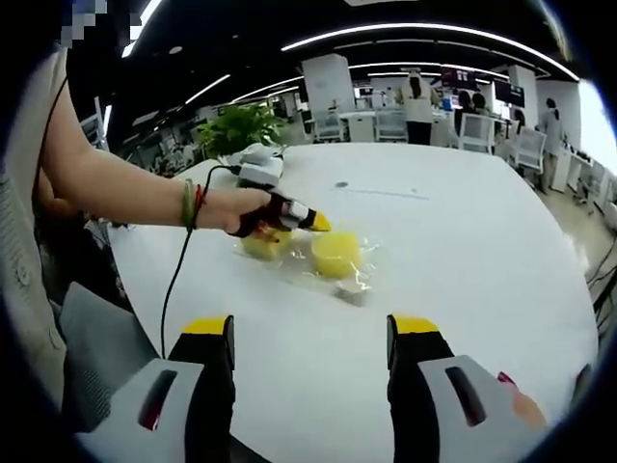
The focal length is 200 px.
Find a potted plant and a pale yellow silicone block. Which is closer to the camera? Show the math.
Potted plant: pixel (243, 125), depth ≈ 68.9 cm
Pale yellow silicone block: pixel (335, 248), depth ≈ 30.8 cm
Depths: 30.8 < 68.9
Closer to the camera: pale yellow silicone block
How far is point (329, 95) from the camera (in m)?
4.52
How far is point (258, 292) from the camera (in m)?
0.31
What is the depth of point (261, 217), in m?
0.32
